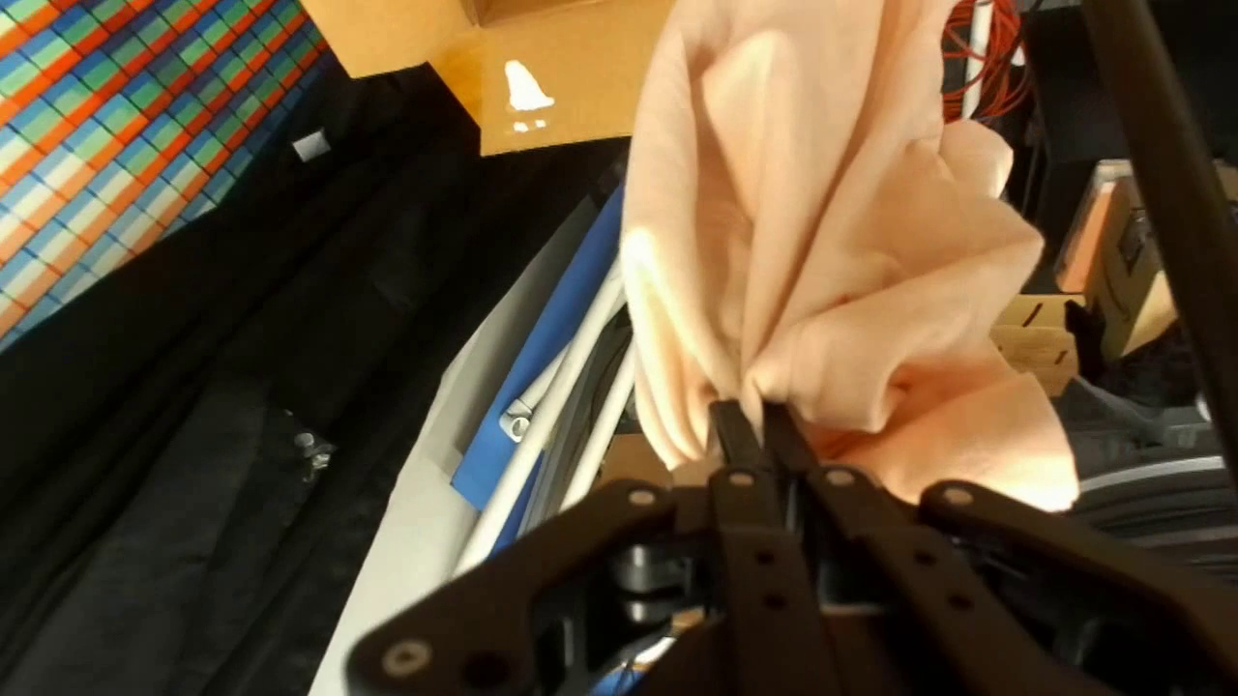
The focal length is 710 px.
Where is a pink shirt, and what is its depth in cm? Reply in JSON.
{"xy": [822, 214], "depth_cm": 17.6}
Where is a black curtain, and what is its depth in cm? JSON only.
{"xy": [242, 435], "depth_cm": 70.6}
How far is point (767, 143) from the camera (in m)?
0.172
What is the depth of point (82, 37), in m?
0.749
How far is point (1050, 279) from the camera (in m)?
1.377
